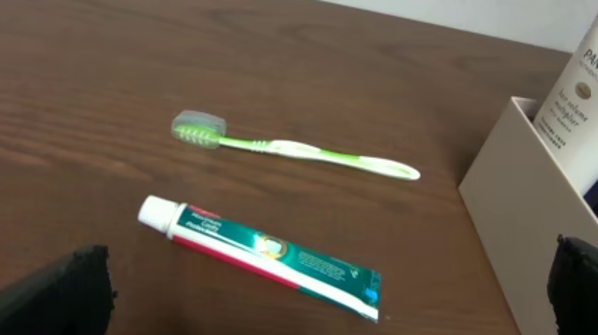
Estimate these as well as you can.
What's the along-axis gap between the gripper tips and the slim green-and-white toothbrush? In millimeters, please. Answer in JSON.

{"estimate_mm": 220}

Is the slim green-and-white toothbrush to the gripper's left or to its right? Answer in JSON.

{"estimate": "left"}

